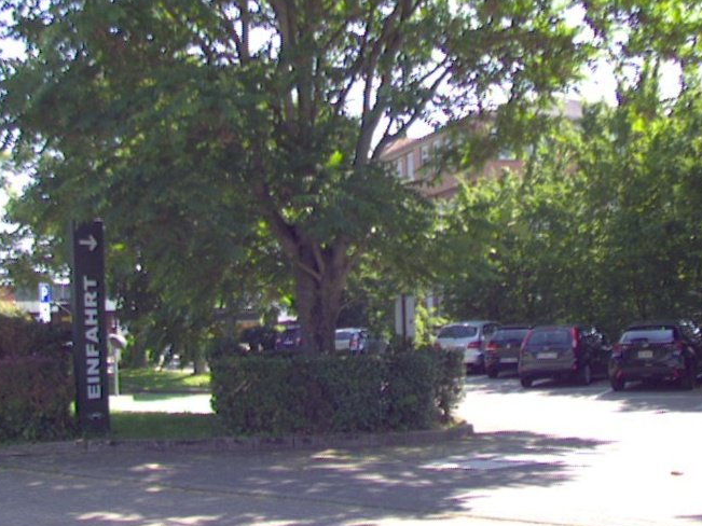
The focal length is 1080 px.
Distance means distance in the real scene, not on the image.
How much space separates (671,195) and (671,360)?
587 centimetres

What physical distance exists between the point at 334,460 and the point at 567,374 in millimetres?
14483

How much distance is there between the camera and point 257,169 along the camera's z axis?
47.6ft

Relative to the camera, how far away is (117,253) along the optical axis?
1774 cm

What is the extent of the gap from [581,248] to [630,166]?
2601mm

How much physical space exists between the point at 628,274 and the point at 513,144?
9185 millimetres

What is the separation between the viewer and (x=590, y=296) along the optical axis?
31.8 meters

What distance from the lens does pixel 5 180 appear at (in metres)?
34.7

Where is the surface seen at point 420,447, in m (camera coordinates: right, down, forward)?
(0.87, 2.28, 13.52)

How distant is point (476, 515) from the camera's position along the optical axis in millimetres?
8287

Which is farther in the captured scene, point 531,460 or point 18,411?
point 18,411

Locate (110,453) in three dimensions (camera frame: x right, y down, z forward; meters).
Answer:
(-2.92, 2.24, 12.77)

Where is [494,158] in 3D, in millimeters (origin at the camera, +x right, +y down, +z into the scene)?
(2663, -1875, 20597)

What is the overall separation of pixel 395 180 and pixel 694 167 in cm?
1182

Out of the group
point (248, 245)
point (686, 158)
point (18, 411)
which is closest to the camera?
point (18, 411)

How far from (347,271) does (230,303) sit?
1848 millimetres

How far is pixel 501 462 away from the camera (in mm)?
11807

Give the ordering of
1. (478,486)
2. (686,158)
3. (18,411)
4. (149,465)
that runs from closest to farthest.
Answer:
(478,486) → (149,465) → (18,411) → (686,158)

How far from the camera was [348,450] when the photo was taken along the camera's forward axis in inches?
528

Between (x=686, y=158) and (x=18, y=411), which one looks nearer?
(x=18, y=411)

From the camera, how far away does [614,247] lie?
28.5m

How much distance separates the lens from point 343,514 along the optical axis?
855 centimetres
